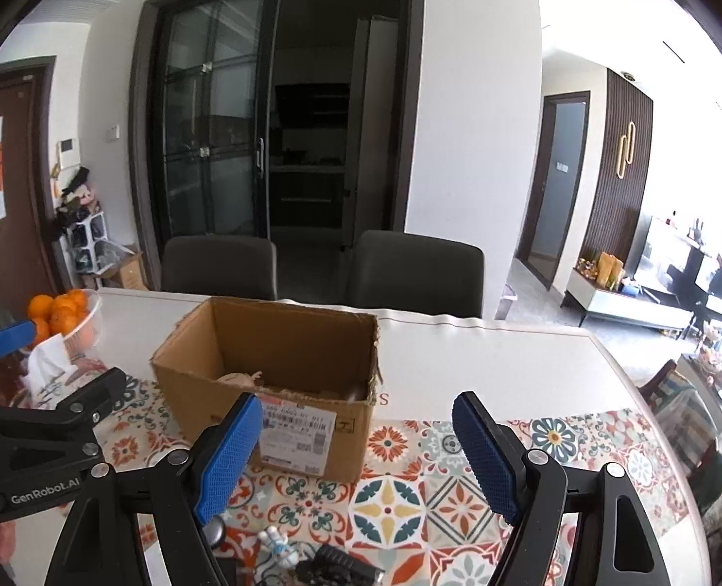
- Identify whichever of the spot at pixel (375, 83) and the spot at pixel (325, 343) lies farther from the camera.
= spot at pixel (375, 83)
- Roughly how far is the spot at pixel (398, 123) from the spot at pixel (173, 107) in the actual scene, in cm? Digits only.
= 126.0
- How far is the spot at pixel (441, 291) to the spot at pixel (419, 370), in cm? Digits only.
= 35.6
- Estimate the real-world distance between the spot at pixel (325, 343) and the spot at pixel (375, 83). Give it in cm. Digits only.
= 147.6
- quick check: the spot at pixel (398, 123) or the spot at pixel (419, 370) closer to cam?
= spot at pixel (419, 370)
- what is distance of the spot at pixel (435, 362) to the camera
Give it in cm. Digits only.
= 52.2
